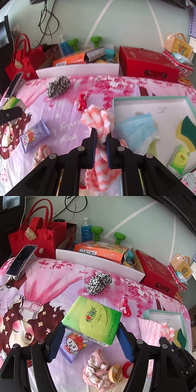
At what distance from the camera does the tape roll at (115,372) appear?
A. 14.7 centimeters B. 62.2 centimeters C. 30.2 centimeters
A. 14.7 centimeters
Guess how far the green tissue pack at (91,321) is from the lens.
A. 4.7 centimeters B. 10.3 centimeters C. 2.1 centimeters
B. 10.3 centimeters
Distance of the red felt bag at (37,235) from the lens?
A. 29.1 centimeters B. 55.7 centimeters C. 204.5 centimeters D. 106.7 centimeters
A. 29.1 centimeters
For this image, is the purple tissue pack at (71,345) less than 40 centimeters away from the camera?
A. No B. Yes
B. Yes
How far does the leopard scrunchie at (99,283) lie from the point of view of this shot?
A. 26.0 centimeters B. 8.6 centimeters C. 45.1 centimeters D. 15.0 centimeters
A. 26.0 centimeters
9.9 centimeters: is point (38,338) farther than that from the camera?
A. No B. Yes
B. Yes
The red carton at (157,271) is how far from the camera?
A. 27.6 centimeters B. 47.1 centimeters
B. 47.1 centimeters
